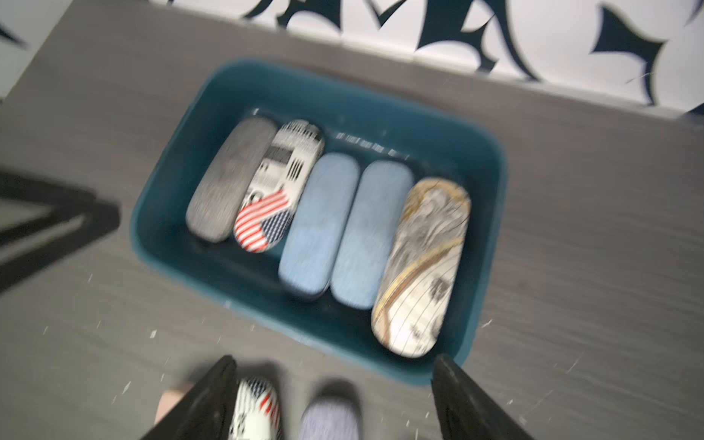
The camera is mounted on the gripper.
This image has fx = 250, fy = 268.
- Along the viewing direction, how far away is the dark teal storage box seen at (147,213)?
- 254 millimeters.
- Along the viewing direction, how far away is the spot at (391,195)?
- 282 millimeters.
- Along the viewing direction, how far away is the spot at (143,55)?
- 411 millimeters.
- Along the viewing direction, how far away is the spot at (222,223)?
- 285 millimeters.
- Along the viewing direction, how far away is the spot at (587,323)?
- 290 millimeters.
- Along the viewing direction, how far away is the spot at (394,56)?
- 402 millimeters.
